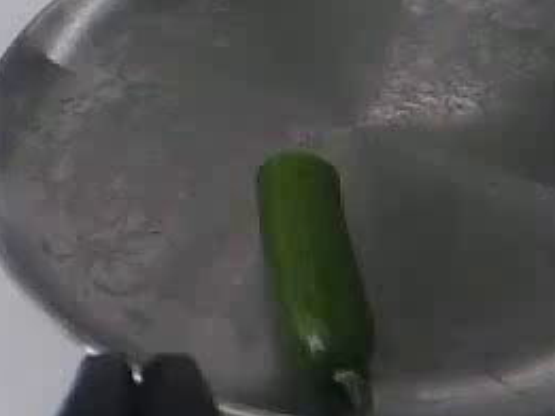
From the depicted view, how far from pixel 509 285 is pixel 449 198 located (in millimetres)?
38

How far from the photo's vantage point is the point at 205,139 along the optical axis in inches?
13.92

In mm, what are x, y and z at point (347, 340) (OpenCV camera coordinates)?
(18, 34, 280)

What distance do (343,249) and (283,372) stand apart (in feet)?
0.126

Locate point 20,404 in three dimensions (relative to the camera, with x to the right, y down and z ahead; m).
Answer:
(-0.071, 0.054, 0.285)

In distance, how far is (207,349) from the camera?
11.49 inches

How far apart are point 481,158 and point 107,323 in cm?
13.1

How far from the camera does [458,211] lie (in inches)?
12.93

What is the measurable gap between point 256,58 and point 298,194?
0.095 m

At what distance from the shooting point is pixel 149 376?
0.360ft

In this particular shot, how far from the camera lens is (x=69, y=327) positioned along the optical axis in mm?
294

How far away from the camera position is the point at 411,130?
0.357m

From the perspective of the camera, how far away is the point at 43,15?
39.9 centimetres

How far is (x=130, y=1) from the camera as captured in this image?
0.409 m

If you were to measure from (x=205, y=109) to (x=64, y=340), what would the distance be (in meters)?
0.105

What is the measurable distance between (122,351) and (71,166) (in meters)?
0.084

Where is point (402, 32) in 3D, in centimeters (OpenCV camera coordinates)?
(4.6, -6.5, 39.6)

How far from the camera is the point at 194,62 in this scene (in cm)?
38.6
